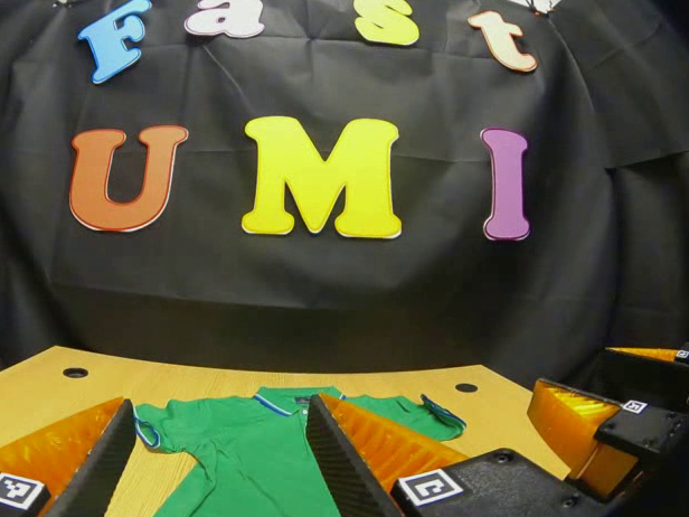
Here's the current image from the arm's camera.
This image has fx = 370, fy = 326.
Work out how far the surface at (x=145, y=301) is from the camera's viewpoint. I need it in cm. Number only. 64.4
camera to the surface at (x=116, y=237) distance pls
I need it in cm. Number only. 64.9
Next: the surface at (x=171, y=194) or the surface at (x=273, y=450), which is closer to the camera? surface at (x=273, y=450)
